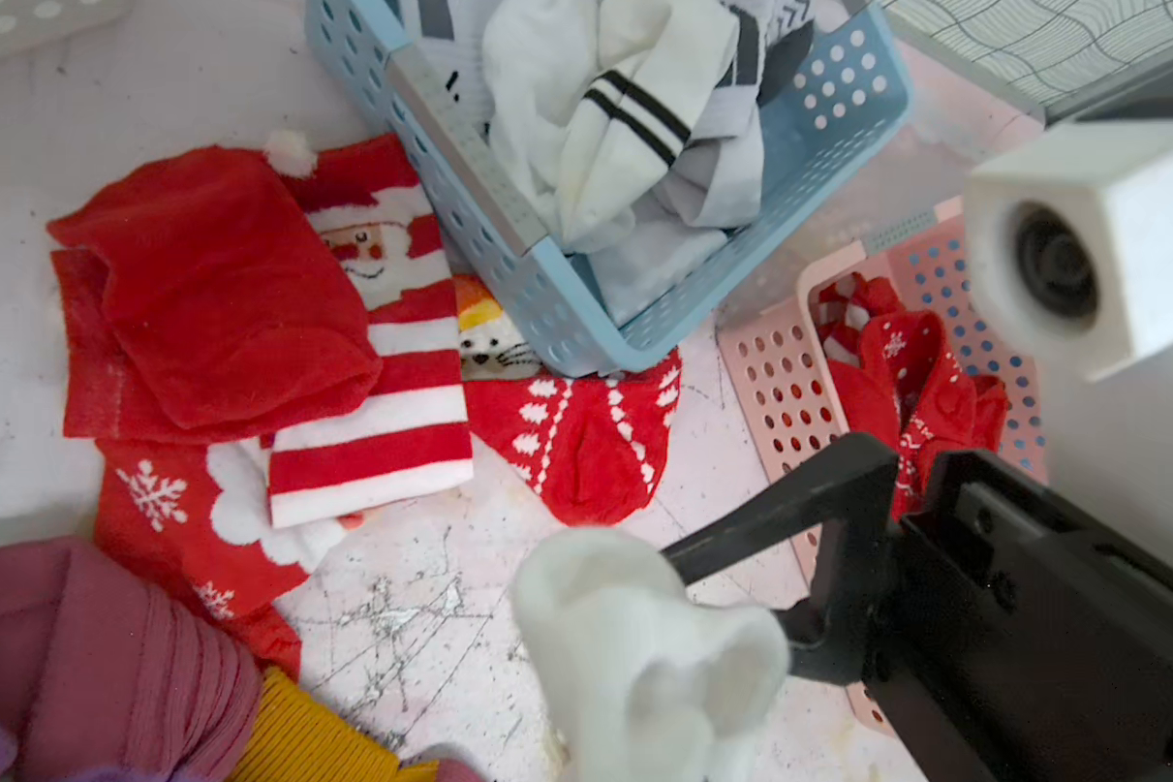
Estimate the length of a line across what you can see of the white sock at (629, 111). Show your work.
Real size ≈ 5.0 cm
Edges: (587, 88), (686, 142)
Size in pixels = √((686 − 587)² + (142 − 88)²) = 113 px
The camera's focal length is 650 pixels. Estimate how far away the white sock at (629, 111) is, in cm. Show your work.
Depth = focal length × real size ÷ size in pixels = 650 × 5.0 ÷ 113 = 28.8 cm
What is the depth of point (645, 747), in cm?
8.7
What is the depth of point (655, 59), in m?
0.286
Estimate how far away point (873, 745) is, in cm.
44.6
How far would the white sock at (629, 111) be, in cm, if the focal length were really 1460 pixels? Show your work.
Depth = focal length × real size ÷ size in pixels = 1460 × 5.0 ÷ 113 = 64.6 cm
